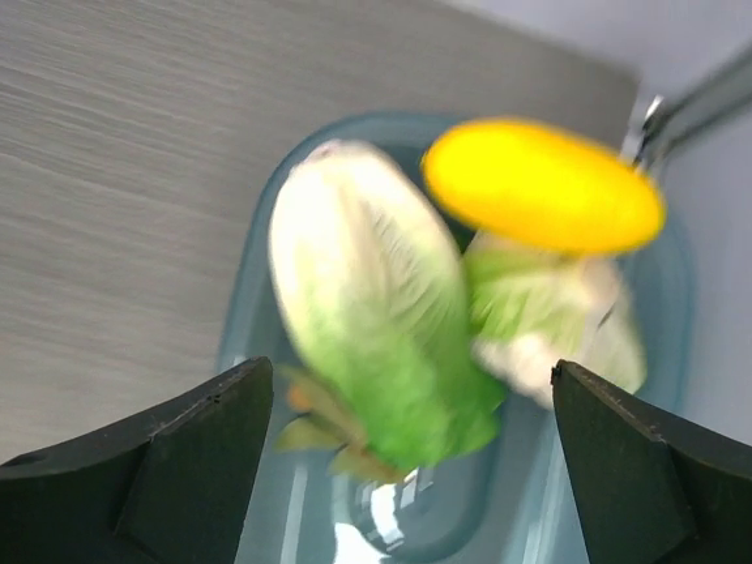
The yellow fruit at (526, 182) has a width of 5.7 cm.
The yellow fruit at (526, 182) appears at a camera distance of 24.0 cm.
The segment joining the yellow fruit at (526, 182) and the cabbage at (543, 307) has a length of 6.7 cm.
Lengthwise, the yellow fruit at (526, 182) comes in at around 12.0 cm.
